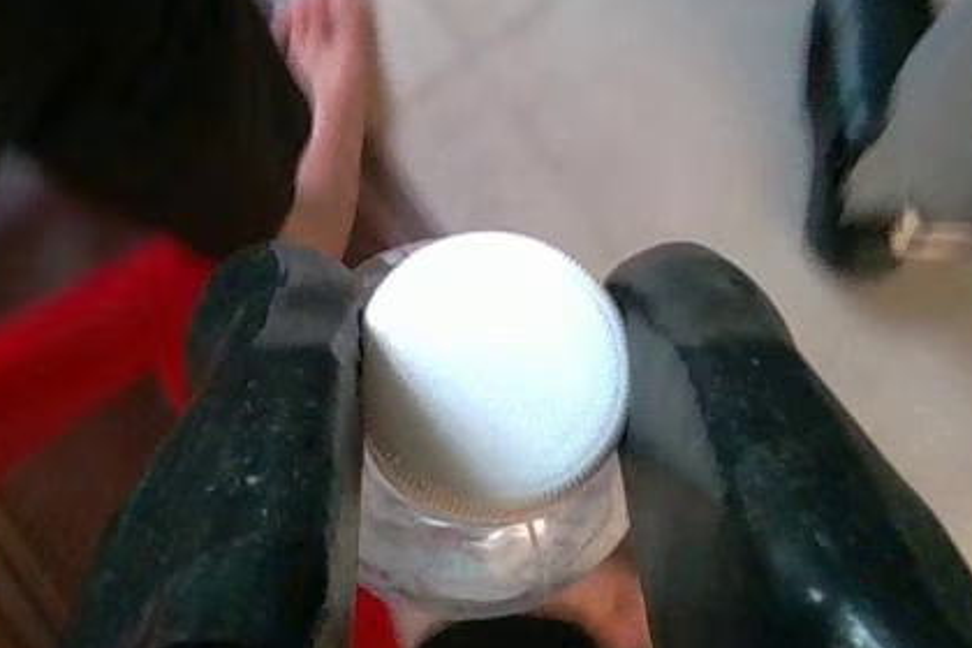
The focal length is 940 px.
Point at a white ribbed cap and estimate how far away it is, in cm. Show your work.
Location: (496, 376)
Edges: (494, 232), (494, 519)
Span in the image = 519 - 232 = 287 px
Physical span ≈ 2.9 cm
Distance from the camera = focal length × physical span / span in the image = 940 × 2.9 / 287 = 9.5 cm
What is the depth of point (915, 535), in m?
0.058
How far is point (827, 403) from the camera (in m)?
0.067
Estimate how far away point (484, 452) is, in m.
0.085
